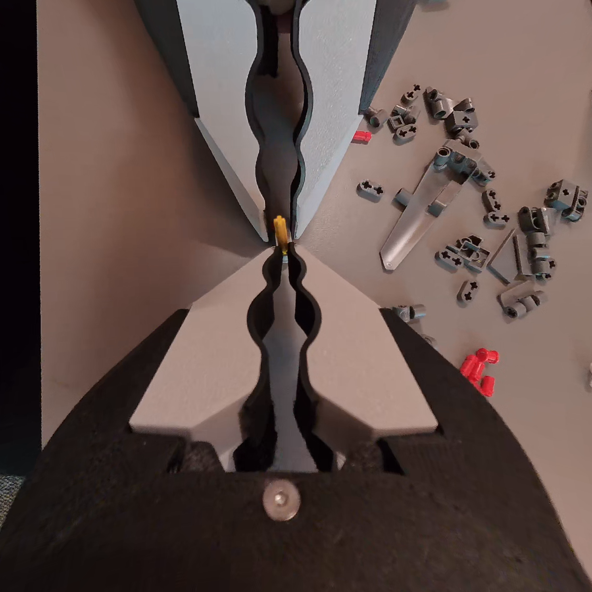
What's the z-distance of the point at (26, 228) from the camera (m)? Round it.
0.22
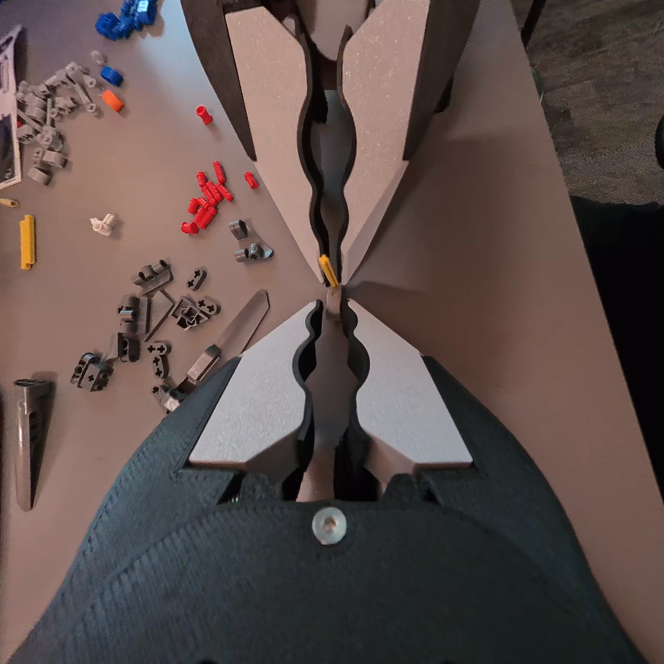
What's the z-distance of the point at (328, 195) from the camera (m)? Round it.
0.17
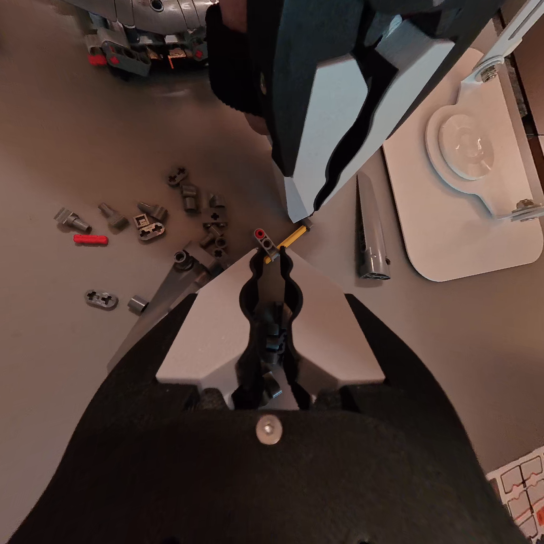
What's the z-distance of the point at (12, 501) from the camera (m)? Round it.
0.11
